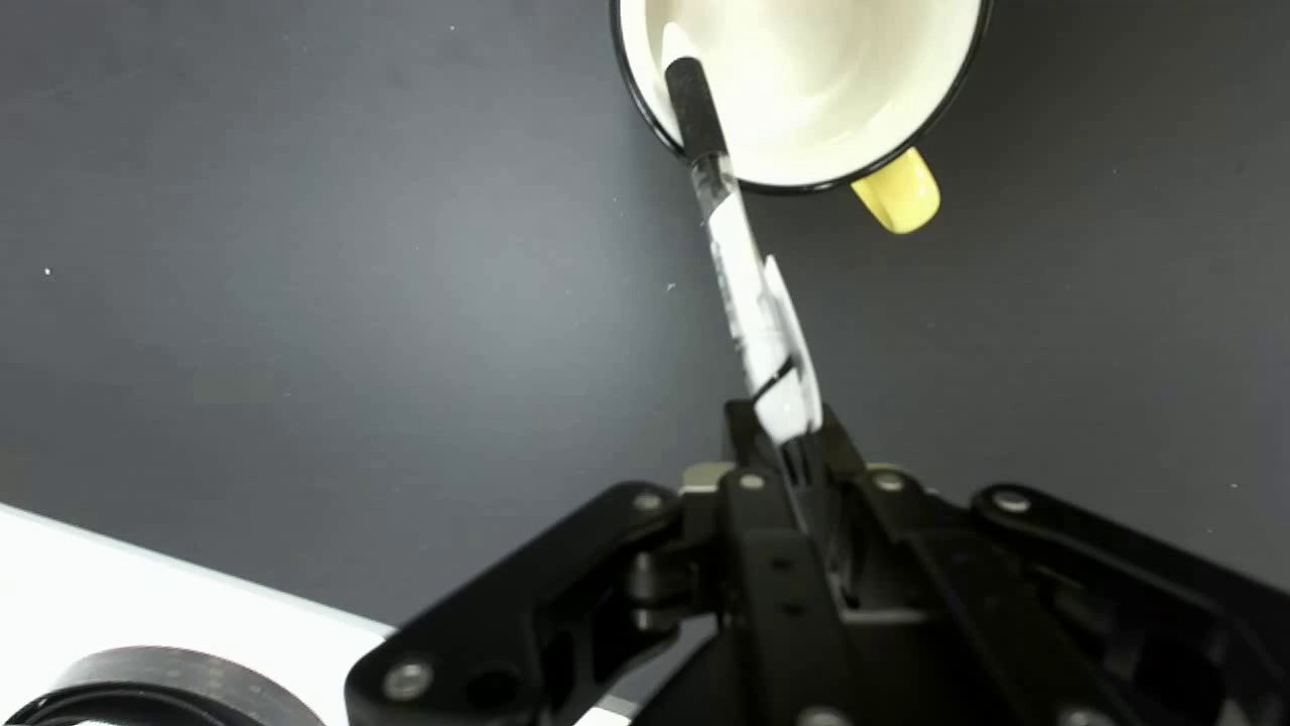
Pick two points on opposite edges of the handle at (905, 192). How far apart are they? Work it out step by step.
Real size: about 2.0 cm
Opposite edges: (873, 213), (933, 176)
Size in the image = sqrt((933 - 873)^2 + (213 - 176)^2) = 70 px
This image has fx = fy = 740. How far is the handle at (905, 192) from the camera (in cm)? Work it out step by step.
Distance = focal length * real size / size in the image = 740 * 2.0 / 70 = 21.1 cm
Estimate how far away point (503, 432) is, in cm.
33.6
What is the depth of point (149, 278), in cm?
31.0
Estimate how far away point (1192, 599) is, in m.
0.097
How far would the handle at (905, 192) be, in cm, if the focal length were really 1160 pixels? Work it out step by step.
Distance = focal length * real size / size in the image = 1160 * 2.0 / 70 = 33.1 cm
